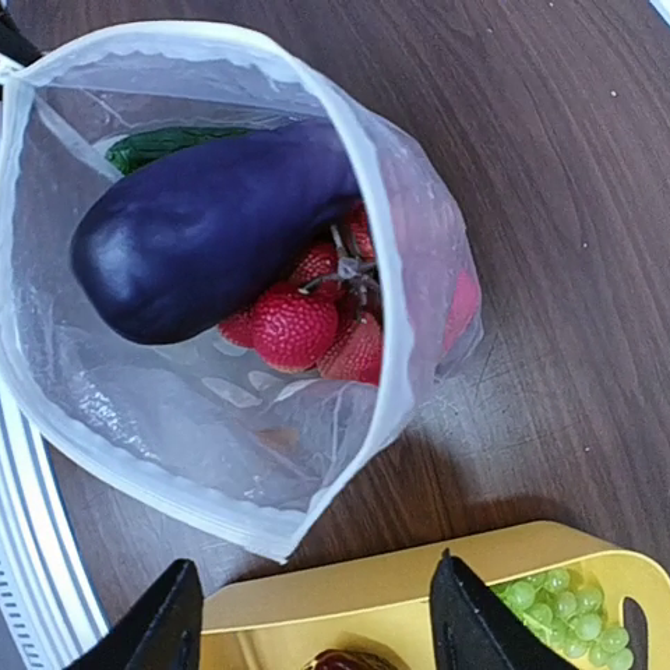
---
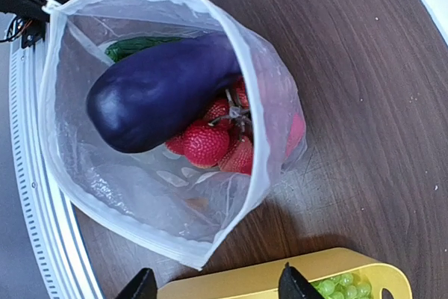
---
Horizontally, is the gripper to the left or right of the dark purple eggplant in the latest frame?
right
